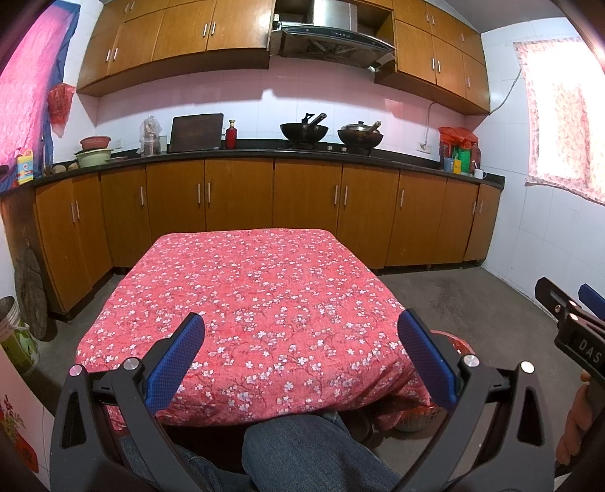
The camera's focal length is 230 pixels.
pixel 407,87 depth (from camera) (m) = 1.52
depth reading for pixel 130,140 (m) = 1.43
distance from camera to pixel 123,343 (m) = 0.24
